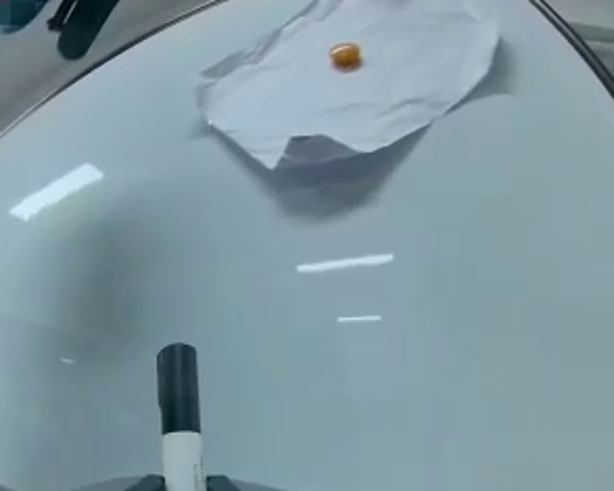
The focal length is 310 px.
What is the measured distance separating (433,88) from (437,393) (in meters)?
0.246

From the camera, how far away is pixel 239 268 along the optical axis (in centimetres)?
25.2

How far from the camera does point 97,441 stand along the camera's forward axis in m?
0.202

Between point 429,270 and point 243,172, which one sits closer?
point 429,270

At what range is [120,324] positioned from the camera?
250mm

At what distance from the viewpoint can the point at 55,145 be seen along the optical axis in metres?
0.412

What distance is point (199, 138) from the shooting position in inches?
12.81

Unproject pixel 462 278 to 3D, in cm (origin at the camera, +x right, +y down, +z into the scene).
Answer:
(10.6, 1.9, 22.2)

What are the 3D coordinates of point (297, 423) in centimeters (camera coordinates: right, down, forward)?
(-0.1, 11.8, 19.5)

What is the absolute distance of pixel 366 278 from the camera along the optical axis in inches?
9.14

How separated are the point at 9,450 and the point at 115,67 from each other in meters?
0.604

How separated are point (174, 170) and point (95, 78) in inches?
13.67

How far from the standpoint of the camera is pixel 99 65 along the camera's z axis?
1.579 feet

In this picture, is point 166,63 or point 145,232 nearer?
point 145,232

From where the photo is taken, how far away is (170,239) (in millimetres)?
278

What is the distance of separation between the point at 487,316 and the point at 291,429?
15.1 cm
